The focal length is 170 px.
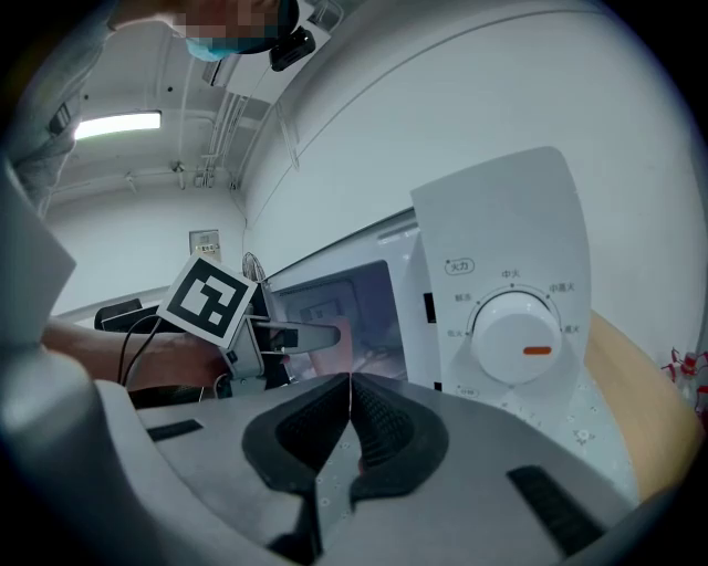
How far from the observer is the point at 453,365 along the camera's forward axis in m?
0.083

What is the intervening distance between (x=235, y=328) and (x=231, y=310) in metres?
0.016

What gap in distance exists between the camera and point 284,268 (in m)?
0.247

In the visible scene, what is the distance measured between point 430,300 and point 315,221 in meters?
1.218

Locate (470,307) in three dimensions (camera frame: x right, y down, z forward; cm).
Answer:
(5.7, 1.0, 7.2)

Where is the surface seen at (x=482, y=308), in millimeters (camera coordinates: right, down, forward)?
(60, 10, 68)

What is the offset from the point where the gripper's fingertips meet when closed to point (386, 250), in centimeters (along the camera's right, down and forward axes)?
(3.2, -8.3, 2.4)

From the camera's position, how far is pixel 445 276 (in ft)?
0.258

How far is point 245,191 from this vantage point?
2075 millimetres

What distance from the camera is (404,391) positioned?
0.077 meters

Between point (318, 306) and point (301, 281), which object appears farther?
point (318, 306)

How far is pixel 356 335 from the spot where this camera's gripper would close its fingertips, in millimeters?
370

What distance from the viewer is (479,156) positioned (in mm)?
464

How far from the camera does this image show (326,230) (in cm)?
111.1

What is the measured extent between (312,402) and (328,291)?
40.0 cm

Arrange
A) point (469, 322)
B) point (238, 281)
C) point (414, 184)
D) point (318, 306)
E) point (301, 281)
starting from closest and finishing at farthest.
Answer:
1. point (469, 322)
2. point (238, 281)
3. point (301, 281)
4. point (318, 306)
5. point (414, 184)

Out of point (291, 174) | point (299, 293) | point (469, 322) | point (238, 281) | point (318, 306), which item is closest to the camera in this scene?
point (469, 322)

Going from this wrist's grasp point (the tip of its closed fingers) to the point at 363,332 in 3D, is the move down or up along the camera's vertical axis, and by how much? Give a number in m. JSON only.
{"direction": "down", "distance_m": 0.077}

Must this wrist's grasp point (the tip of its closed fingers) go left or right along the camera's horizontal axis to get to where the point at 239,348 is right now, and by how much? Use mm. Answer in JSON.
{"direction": "left", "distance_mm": 93}

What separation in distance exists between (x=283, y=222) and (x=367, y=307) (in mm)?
1405

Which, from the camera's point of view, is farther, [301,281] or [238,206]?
[238,206]

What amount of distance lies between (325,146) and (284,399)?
1.399 metres

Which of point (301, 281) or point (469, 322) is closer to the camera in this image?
point (469, 322)

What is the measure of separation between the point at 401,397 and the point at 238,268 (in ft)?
9.076

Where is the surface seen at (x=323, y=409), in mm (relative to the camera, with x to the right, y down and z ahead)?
(-16, 64, 75)

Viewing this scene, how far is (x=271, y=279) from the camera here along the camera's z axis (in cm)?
30.1

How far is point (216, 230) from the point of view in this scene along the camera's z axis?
6.417 ft
